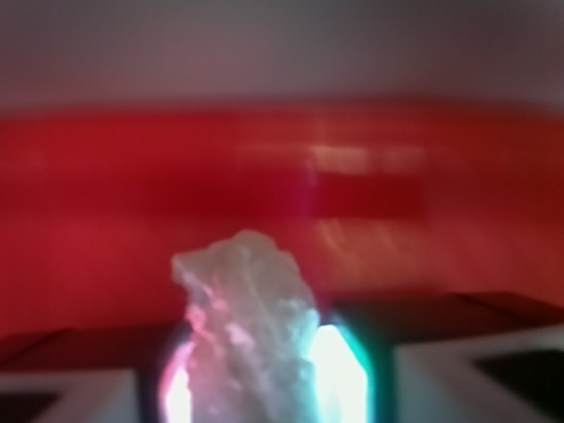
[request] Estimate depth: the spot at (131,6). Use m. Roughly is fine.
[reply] 0.07 metres
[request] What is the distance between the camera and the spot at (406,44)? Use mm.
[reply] 73 millimetres
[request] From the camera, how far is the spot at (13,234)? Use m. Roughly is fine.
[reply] 0.07 metres
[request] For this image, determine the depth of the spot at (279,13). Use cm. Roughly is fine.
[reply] 7 centimetres
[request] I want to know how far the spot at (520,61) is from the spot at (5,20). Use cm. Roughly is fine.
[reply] 12 centimetres
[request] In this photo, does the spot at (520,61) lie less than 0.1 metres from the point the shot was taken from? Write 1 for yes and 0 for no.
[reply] 1
